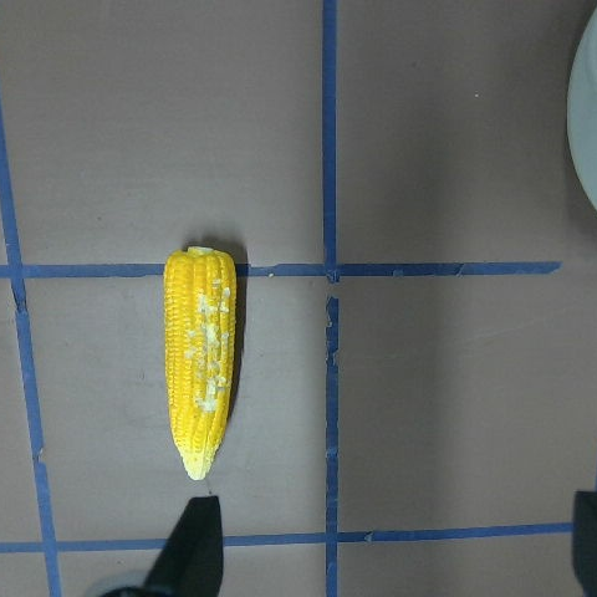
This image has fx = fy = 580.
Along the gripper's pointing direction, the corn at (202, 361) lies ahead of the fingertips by 25.5 centimeters.
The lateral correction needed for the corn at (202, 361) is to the left.
